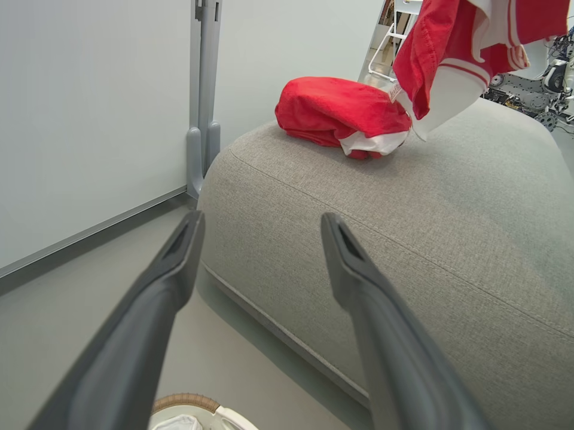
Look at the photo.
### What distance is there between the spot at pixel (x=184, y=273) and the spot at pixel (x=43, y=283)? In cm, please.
~62.7 cm

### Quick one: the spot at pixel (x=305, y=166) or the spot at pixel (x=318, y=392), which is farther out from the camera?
The spot at pixel (x=318, y=392)

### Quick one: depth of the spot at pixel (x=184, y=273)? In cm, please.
~7.6 cm

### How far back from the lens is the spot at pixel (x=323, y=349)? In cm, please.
~40.6 cm

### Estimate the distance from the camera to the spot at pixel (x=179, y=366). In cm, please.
~46.3 cm

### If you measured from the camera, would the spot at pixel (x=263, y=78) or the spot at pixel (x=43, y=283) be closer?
The spot at pixel (x=43, y=283)

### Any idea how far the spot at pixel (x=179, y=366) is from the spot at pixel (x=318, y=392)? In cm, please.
~23.3 cm

